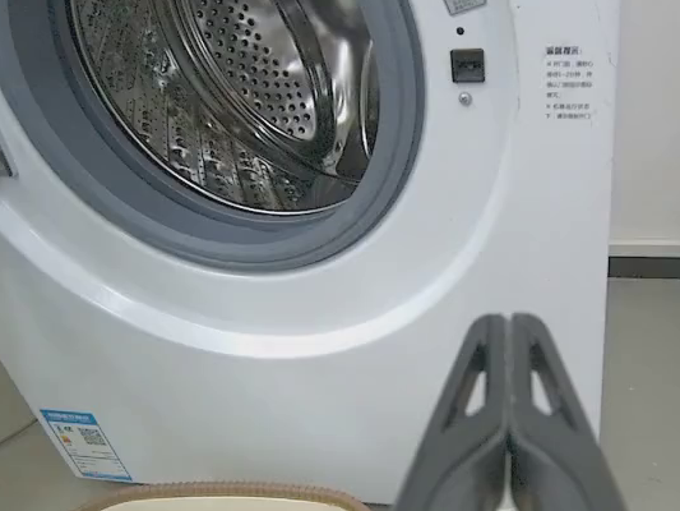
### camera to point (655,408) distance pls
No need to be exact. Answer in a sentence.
Point (655,408) appears at a camera distance of 0.73 m.

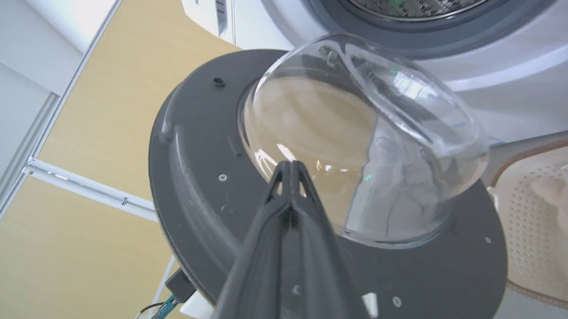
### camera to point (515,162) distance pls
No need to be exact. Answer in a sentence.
Point (515,162) appears at a camera distance of 0.41 m.

